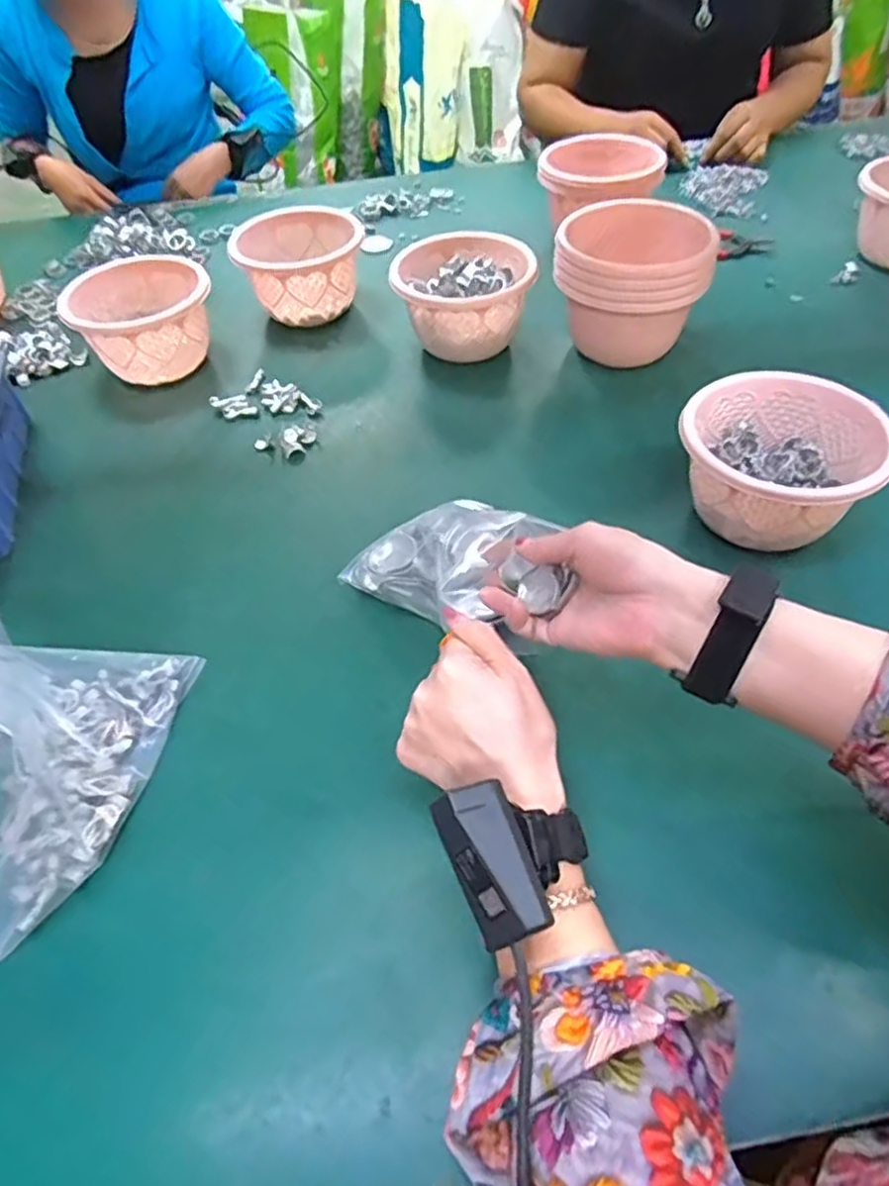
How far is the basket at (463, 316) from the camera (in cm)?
76.5
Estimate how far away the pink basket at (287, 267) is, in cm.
82.4
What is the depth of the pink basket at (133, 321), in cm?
75.7
